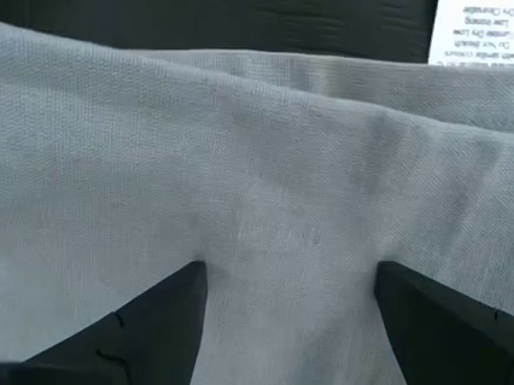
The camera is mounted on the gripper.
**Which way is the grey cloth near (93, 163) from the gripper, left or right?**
The answer is left.

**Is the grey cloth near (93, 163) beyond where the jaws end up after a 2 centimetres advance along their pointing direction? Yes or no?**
no

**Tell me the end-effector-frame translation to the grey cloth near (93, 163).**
Move the gripper 5.7 centimetres to the left, 3.2 centimetres up and 0.9 centimetres forward.

